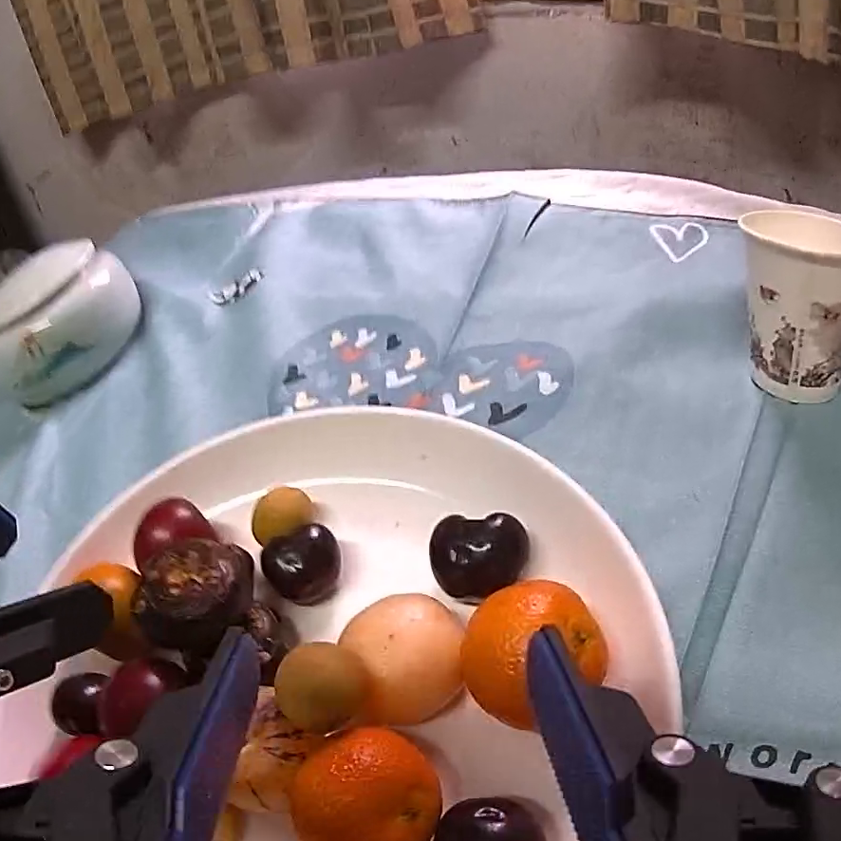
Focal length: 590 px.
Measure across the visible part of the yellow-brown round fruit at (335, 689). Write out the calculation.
Actual size ≈ 3.0 cm
Edge pixels: (274, 689), (372, 689)
Size in pixels = 372 − 274 = 98 px
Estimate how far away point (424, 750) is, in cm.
18.2
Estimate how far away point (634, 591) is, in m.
0.17
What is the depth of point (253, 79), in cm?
83.8
